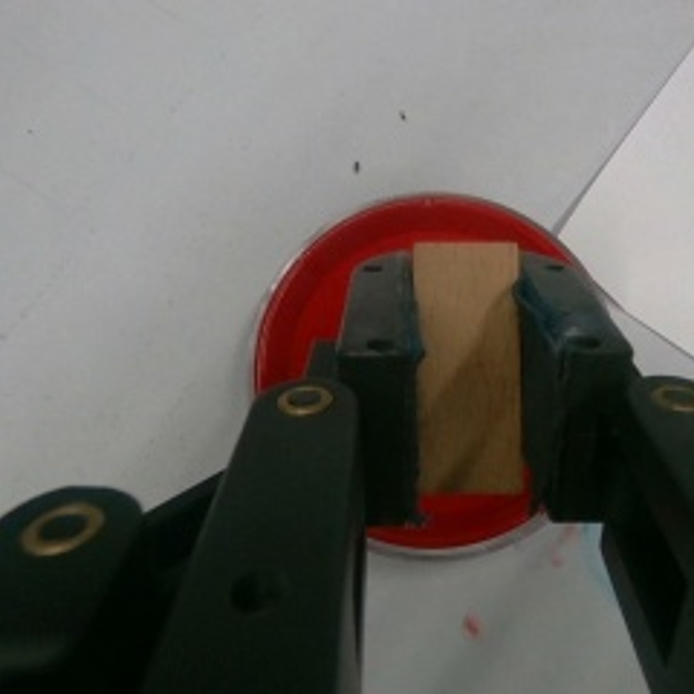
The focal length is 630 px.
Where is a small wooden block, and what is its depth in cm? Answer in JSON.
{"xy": [464, 273], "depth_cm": 10.2}
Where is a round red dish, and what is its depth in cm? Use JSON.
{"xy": [469, 519], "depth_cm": 13.0}
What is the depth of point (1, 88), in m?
0.17
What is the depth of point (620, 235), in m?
0.15
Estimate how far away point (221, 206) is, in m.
0.16
